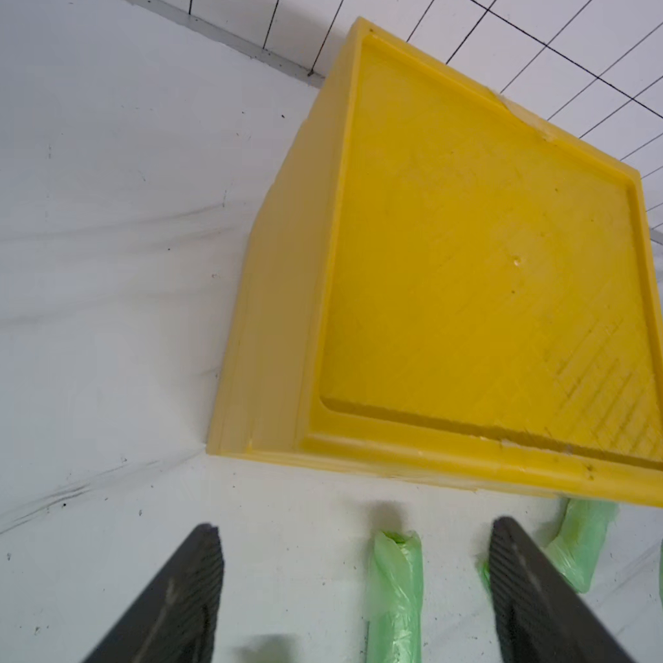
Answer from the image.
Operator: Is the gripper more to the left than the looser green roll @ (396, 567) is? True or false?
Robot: True
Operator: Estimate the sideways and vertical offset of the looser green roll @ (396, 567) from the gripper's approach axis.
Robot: 3.8 centimetres right / 23.6 centimetres down
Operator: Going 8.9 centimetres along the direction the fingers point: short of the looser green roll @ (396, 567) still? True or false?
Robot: True
